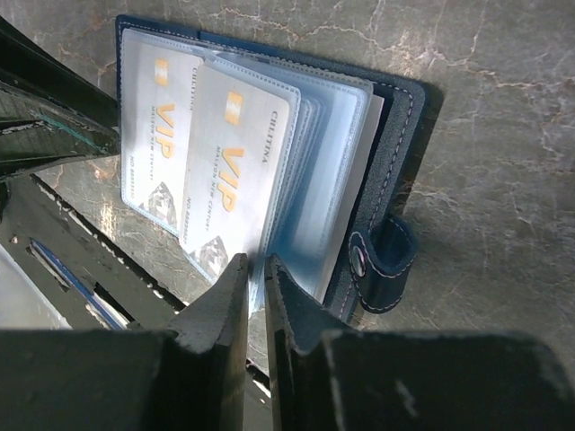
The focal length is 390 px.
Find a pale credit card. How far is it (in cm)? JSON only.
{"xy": [160, 67], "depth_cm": 17.4}
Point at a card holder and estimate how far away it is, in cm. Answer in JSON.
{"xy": [377, 250], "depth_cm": 13.4}
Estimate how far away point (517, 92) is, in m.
0.105
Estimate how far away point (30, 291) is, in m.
0.394
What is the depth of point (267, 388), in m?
0.201
